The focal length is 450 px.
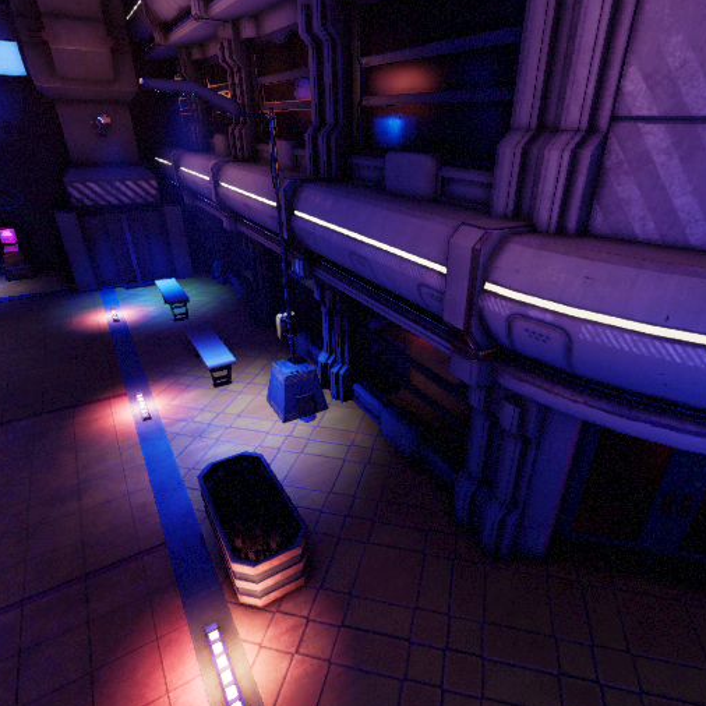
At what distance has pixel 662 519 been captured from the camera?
18.2ft

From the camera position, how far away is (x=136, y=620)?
5.82 metres

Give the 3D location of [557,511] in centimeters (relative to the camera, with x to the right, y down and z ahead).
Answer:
(283, 219, 588)

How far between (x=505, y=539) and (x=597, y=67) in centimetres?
566

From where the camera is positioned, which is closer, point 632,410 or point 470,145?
point 632,410

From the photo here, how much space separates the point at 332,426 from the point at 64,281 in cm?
1440

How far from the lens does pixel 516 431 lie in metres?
5.39

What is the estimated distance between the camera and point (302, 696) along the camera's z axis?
490cm

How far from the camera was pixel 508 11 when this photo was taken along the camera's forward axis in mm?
4892

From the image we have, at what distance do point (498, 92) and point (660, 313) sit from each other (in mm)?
3339

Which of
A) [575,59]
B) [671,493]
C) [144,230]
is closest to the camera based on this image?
[575,59]

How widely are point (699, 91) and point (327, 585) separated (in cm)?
672

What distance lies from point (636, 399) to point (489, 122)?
3710 mm

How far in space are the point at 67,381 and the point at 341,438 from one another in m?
7.13

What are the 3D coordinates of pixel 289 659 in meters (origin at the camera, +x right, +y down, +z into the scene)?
(-0.73, 3.65, 5.27)

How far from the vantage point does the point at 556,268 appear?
382 centimetres

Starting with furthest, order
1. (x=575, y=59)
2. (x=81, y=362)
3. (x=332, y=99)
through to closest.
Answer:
(x=81, y=362) > (x=332, y=99) > (x=575, y=59)

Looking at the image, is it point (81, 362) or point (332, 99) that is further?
point (81, 362)

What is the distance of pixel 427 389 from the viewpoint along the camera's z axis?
7950 millimetres

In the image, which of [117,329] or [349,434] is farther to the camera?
[117,329]

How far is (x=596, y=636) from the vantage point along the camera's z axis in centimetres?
527

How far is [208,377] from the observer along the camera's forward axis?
1146 cm

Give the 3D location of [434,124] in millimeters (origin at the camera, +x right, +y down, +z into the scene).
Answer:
(1173, -3189, 6304)
